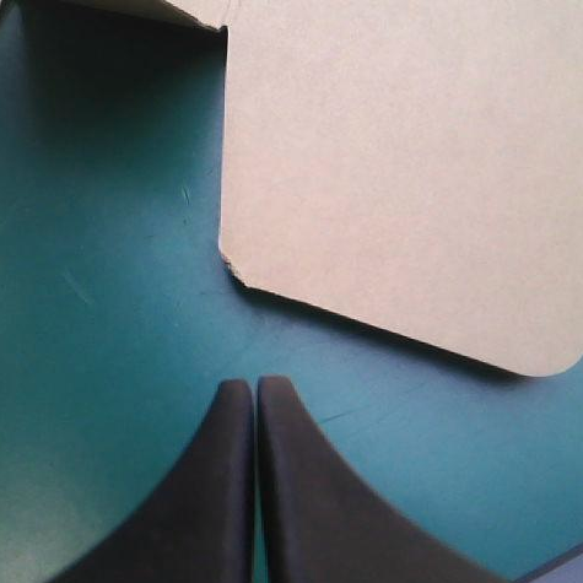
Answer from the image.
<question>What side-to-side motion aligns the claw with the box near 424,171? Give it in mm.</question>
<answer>right: 66 millimetres</answer>
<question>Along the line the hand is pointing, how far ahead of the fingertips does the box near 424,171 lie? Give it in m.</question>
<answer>0.125 metres</answer>
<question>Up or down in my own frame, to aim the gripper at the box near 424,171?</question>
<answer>up</answer>
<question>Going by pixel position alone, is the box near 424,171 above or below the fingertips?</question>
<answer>above</answer>
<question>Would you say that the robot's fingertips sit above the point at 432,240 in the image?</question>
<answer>no</answer>
